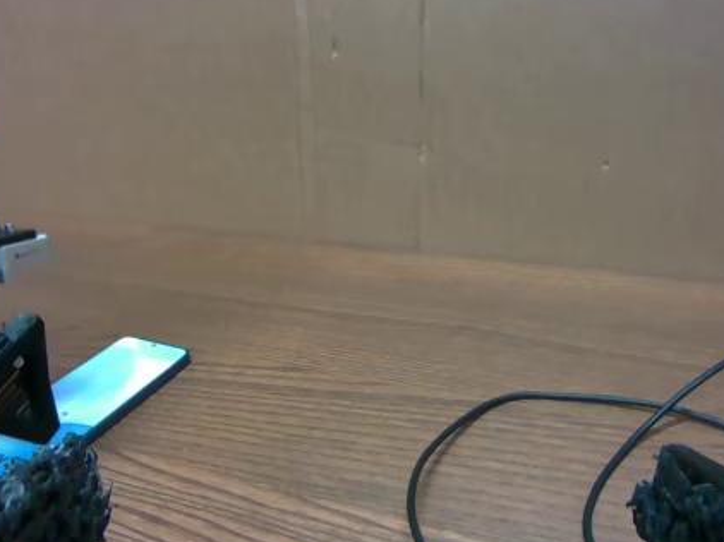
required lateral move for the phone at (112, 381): Left
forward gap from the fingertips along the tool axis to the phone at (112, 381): 28 centimeters
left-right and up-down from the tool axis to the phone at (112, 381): 21 centimeters left, 18 centimeters down
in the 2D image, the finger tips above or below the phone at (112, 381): Below
